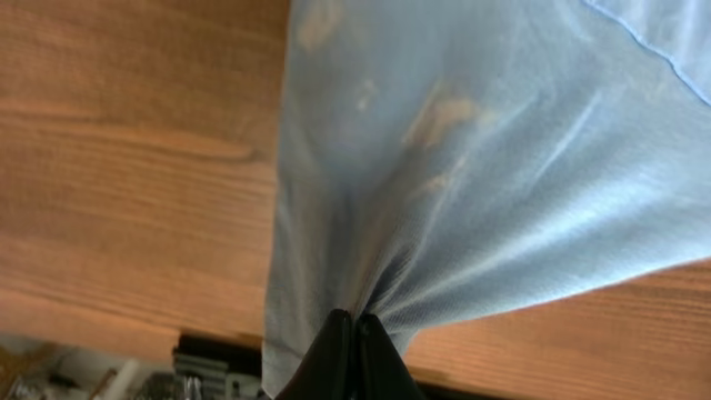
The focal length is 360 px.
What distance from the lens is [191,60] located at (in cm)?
19.1

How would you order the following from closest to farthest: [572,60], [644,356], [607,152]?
1. [572,60]
2. [607,152]
3. [644,356]

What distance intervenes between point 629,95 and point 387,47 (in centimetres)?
12.8

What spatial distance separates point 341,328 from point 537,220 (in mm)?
187

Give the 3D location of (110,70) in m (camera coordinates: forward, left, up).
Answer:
(0.197, 0.136, 0.072)

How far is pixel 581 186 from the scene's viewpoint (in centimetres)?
21.1

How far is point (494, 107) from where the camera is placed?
195 mm

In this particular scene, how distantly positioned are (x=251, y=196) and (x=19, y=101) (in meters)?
0.145

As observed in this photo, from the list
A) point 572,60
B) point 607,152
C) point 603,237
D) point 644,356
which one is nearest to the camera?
point 572,60

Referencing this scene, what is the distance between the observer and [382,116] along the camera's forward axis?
0.202 meters

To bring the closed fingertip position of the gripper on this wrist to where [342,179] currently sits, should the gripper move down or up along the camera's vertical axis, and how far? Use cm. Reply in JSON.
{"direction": "up", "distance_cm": 4.7}

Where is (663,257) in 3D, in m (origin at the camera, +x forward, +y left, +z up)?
(0.236, -0.203, -0.037)

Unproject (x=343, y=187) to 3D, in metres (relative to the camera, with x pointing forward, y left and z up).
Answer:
(0.227, 0.008, 0.009)

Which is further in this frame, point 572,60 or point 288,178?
point 288,178

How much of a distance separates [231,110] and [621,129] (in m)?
0.215

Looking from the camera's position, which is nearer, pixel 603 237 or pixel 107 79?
pixel 107 79

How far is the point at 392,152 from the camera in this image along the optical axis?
0.215 meters

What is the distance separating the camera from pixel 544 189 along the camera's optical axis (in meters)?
0.214

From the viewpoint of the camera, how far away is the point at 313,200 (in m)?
0.229

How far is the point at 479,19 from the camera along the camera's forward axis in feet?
0.575

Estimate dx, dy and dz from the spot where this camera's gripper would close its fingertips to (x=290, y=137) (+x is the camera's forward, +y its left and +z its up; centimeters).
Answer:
(11.6, 3.8, 7.1)

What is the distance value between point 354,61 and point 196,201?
0.141 meters

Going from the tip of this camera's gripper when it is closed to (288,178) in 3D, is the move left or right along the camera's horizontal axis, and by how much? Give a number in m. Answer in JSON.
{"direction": "left", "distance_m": 0.042}

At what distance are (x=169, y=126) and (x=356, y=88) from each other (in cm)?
11.3

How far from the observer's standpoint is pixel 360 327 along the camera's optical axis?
8.3cm

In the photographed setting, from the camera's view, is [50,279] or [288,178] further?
[50,279]

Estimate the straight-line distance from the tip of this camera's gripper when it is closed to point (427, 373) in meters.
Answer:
0.272
